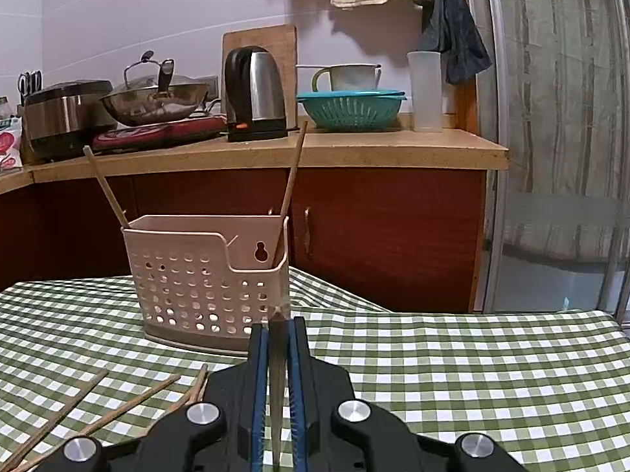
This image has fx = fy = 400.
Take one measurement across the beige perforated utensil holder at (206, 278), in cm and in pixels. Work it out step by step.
Actual span ≈ 15.4 cm
Opposite edges: (206, 215), (206, 348)
Span in the image = 348 − 215 = 133 px
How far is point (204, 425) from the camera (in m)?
0.069
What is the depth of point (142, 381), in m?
0.394
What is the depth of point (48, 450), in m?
0.281
